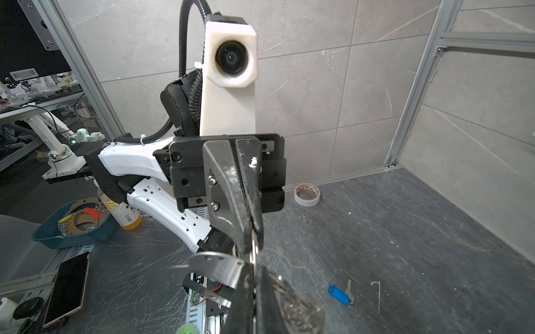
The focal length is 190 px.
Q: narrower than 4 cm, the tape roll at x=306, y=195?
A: No.
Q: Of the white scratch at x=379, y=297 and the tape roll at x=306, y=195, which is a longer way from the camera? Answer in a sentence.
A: That would be the tape roll.
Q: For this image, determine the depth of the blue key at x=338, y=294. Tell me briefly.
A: Approximately 44.0 cm.
